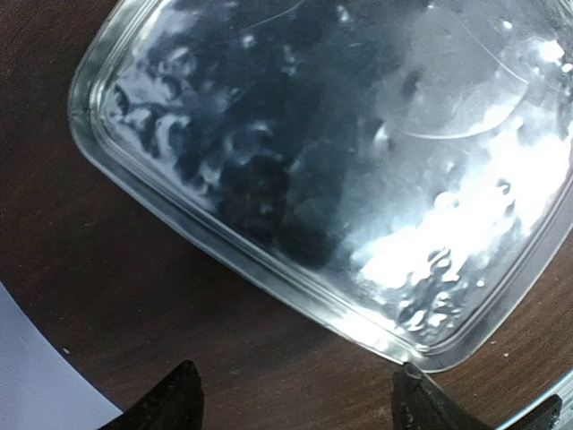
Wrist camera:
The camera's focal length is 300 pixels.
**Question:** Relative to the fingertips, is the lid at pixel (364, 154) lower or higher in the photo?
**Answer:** Higher.

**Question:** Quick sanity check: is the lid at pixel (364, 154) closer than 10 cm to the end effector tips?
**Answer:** Yes.

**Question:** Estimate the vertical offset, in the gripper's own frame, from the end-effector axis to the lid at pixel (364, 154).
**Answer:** 6.8 cm up.

